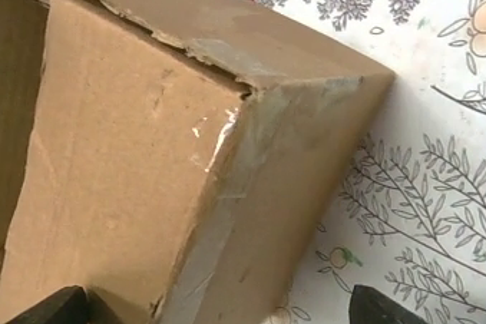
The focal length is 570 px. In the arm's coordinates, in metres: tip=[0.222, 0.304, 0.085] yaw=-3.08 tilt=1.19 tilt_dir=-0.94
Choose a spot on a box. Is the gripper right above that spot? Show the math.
Box: pixel (202, 119)
Going straight down, the gripper lands at: (218, 299)
Error right in the image ~ 0.026 m, after correcting for the viewing angle (in raw pixels, the point is left of the landing spot)
Error up in the image ~ 0.039 m
Image right, in the arm's axes = (cos(yaw), sin(yaw)) = (cos(-3.08), sin(-3.08)) = (-0.998, -0.062)
Image up, in the arm's axes = (-sin(yaw), cos(yaw)) = (0.062, -0.998)
Move = error right * image right + error up * image up = 0.026 * (-0.998, -0.062) + 0.039 * (0.062, -0.998) = (-0.024, -0.041) m
Goal = tip + move = (0.222, 0.304) + (-0.024, -0.041) = (0.198, 0.263) m
Length of the move = sqrt((-0.024)**2 + (-0.041)**2) = 0.048 m
Lined up (within 0.02 m)? 0.048 >= 0.02, so no
